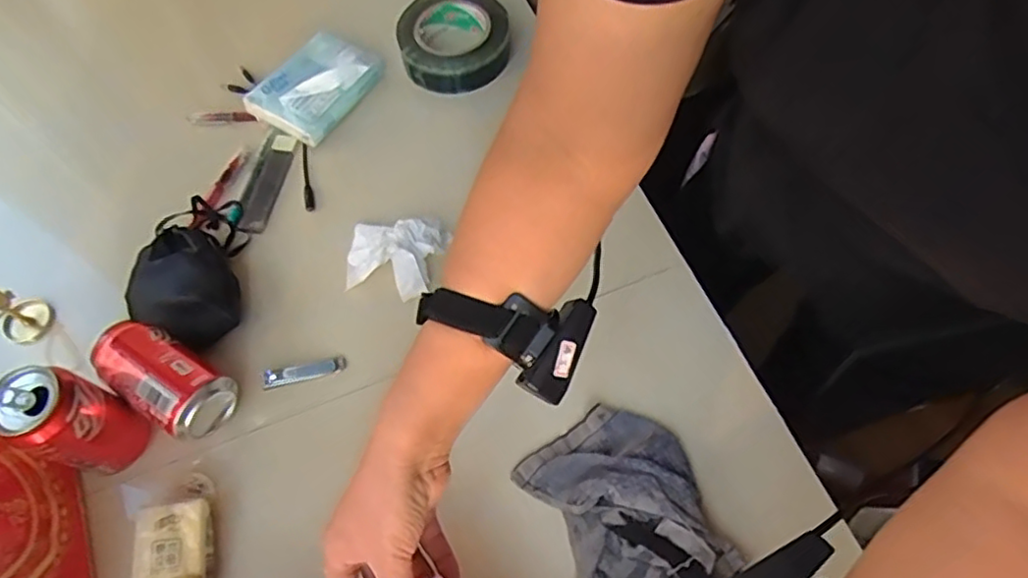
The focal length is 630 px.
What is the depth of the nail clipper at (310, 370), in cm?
57.1
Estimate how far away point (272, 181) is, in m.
0.658
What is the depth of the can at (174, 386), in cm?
55.2
